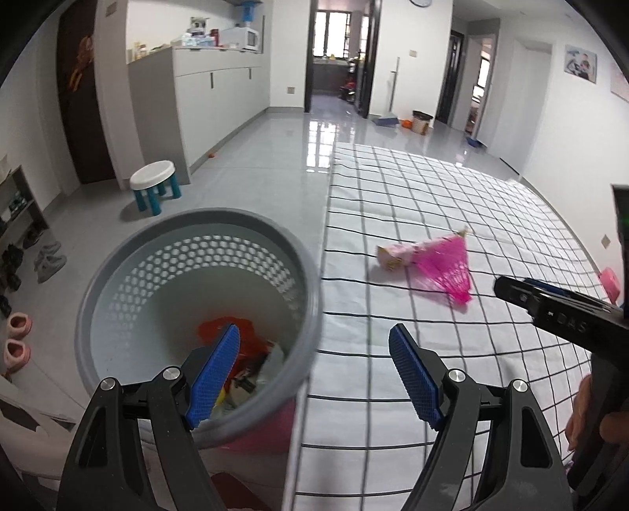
The depth at pixel [248, 234] is 1 ft.
Pixel [313, 109] and pixel [438, 109] sit about 9 ft from each other.
A straight line from pixel [197, 118] to pixel [266, 190] would be 2 ft long.
